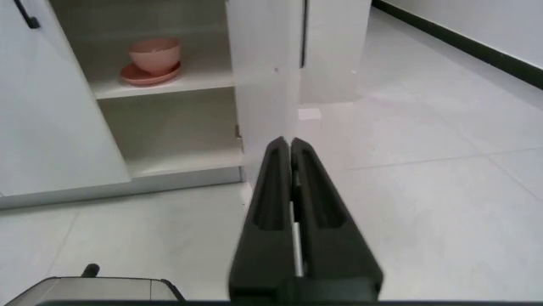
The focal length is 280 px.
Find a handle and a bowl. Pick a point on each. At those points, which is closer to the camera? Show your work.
Handle: pixel (30, 20), depth ≈ 54.2 cm
Bowl: pixel (155, 53), depth ≈ 69.0 cm
Compare the depths: 54.2 < 69.0
Closer: handle
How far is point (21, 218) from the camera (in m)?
0.883
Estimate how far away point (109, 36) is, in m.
1.050
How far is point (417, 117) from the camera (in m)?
1.236
